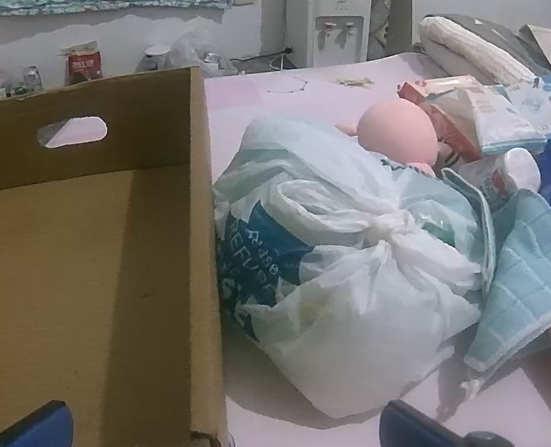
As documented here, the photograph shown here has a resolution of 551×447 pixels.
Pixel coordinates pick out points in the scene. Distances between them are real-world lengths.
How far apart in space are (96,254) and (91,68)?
1.62 metres

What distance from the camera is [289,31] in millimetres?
1851

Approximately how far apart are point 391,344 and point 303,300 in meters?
0.06

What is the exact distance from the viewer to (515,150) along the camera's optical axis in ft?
1.37

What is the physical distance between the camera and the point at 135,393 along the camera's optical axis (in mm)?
303

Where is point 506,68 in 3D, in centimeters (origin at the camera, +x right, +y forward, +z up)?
(31.1, 56.2, 21.6)

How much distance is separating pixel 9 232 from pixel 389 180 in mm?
368

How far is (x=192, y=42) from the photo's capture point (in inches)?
70.77

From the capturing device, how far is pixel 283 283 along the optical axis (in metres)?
0.29

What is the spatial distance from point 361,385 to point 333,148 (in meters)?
0.16

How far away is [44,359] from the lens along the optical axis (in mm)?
320

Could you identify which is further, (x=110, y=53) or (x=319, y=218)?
(x=110, y=53)

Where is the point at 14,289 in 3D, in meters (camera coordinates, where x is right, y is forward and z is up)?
(-0.231, 0.374, -0.053)

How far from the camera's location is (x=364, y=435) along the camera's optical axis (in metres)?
0.29

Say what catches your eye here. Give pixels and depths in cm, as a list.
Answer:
- light blue towel (534, 268): 32.4 cm
- pink plush toy (400, 129): 46.7 cm
- open cardboard box (44, 268): 39.4 cm
- knotted white plastic bag (349, 281): 27.9 cm

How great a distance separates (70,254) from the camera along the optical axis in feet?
1.33

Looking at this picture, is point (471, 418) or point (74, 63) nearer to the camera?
point (471, 418)

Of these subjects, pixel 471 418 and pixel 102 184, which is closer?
pixel 471 418
